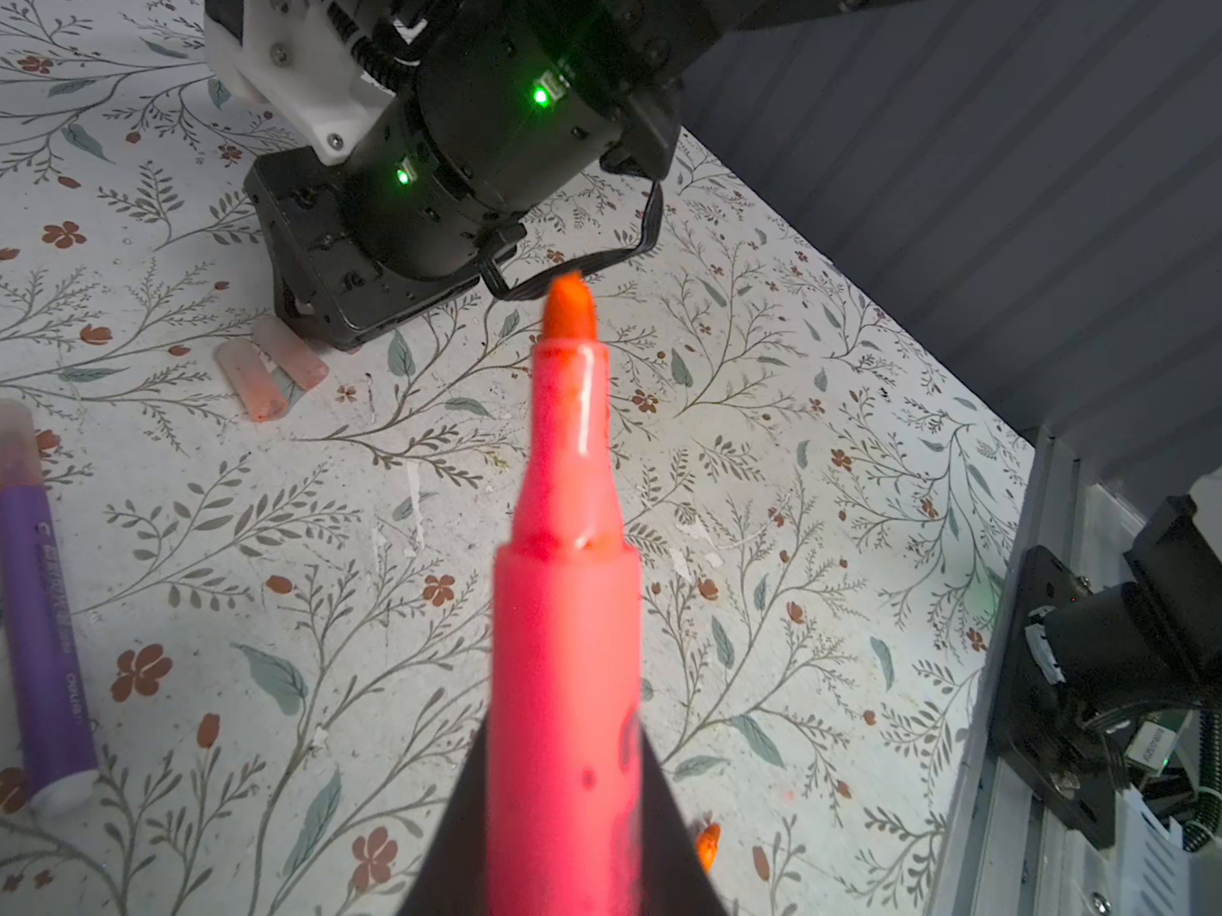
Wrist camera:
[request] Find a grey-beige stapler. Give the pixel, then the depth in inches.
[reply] not visible
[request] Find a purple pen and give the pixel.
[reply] x=39, y=598
